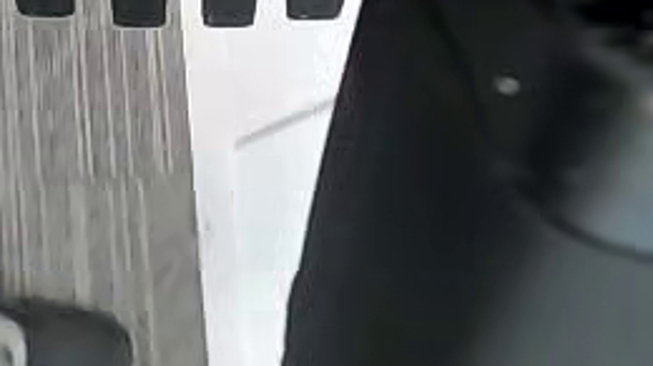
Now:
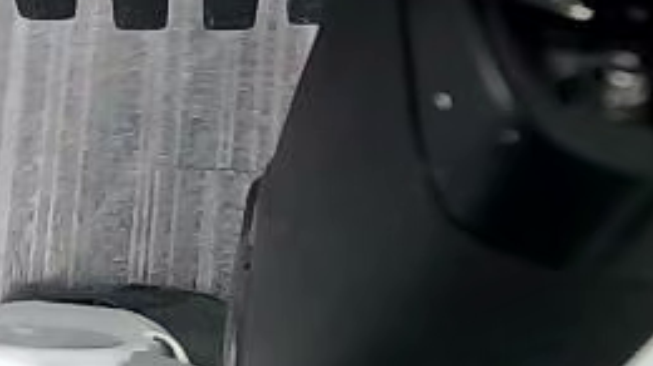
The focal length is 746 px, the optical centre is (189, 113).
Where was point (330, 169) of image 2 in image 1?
on the gripper
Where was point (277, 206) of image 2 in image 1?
on the gripper
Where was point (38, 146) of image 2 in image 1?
out of view
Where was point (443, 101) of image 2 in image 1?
on the gripper
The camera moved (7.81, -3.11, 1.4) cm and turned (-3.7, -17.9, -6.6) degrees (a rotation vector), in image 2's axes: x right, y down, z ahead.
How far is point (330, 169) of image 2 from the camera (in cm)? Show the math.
Match in image 1: it moves with the camera, so can't triangulate
Depth by eye ≈ 6.3 cm
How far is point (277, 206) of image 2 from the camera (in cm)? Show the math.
Match in image 1: it moves with the camera, so can't triangulate
Depth by eye ≈ 7.4 cm
